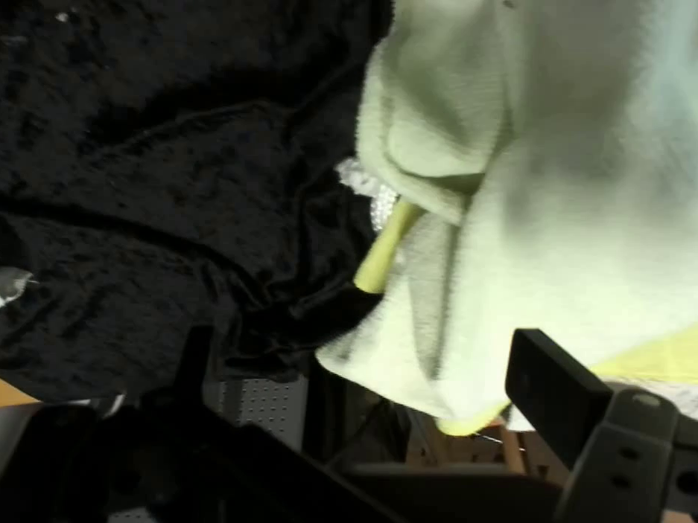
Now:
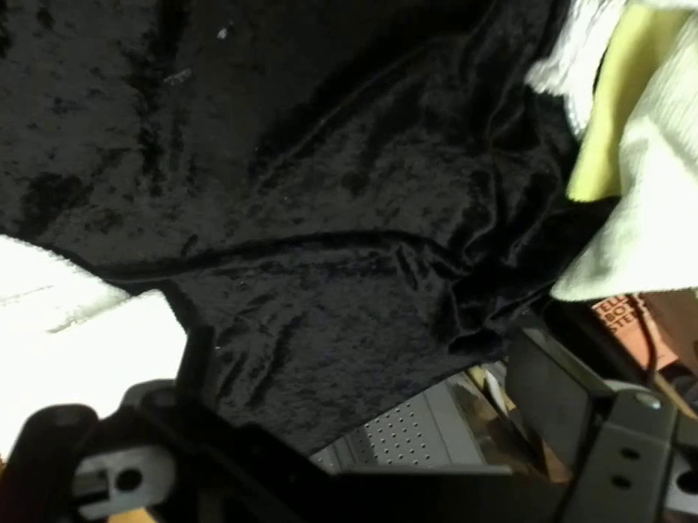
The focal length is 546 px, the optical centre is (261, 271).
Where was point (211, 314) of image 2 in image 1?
[34, 252]
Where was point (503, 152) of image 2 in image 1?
[313, 220]
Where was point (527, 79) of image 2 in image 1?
[337, 168]
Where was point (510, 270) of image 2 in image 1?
[293, 320]
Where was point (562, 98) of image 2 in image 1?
[366, 197]
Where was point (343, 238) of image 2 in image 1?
[161, 235]
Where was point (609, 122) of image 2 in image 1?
[397, 235]
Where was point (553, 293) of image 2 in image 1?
[316, 354]
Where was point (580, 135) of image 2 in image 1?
[376, 234]
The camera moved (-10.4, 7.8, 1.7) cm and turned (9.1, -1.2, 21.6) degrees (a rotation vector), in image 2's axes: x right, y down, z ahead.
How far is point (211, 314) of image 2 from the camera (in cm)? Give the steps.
Match in image 1: (34, 252)
Lens distortion: small
Corrected for the turn = (34, 252) rotated by (-9.1, 1.2, -21.6) degrees = (68, 421)
Parallax in x = 68 - 211 = -143 px
Pixels from centre = 68 - 261 = -193 px
Depth = (focal length × move right - pixels from centre × move ahead) / parallax = (546 × (-10.4) - (-193) × 1.7) / (-143) = (-5678.4 - (-328.1)) / (-143) = -5350.3 / (-143) = 37.4 cm
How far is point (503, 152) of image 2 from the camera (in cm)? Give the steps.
Match in image 1: (313, 220)
Lens distortion: small
Corrected for the turn = (313, 220) rotated by (-9.1, 1.2, -21.6) degrees = (318, 287)
Parallax in x = 318 - 503 = -185 px
Pixels from centre = 318 - 261 = 57 px
Depth = (focal length × move right - pixels from centre × move ahead) / parallax = (546 × (-10.4) - 57 × 1.7) / (-185) = (-5678.4 - 96.9) / (-185) = -5775.3 / (-185) = 31.2 cm
